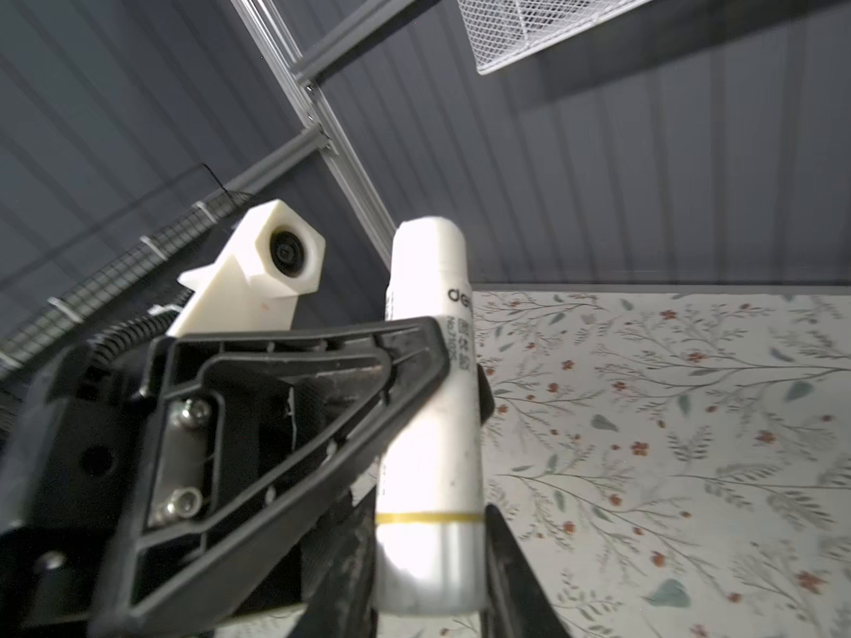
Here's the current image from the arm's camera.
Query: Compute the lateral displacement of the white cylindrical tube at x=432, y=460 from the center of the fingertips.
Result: 0.001 metres right, roughly.
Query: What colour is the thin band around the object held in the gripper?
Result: The thin band is yellow.
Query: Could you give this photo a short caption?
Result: Robot gripper at work above a patterned surface
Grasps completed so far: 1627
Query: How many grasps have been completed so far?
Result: 1627 grasps
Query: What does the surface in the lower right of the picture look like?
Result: It is a pale surface printed with leafy sprigs and small reddish flowers.
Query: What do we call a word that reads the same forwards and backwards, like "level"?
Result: A word that reads the same in both directions is called a palindrome.
